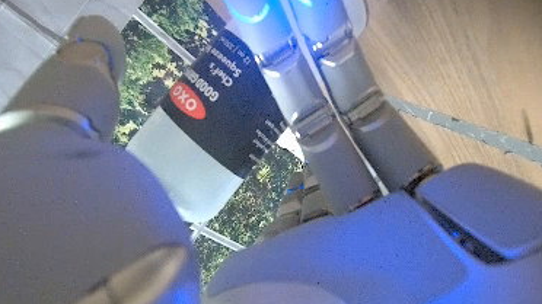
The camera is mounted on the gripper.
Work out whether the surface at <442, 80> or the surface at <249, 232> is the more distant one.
The surface at <249, 232> is the more distant one.

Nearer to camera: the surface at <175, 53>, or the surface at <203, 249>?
It looks like the surface at <175, 53> is nearer.

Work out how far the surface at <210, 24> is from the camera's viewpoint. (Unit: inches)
19.0 inches from the camera.

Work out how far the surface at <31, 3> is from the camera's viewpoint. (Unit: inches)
Its depth is about 15.7 inches.

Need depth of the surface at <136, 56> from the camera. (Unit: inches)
Approximately 17.9 inches.

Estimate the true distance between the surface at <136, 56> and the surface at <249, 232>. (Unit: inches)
Looks like 13.3 inches.

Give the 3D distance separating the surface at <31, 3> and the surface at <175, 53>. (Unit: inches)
It's about 6.3 inches.

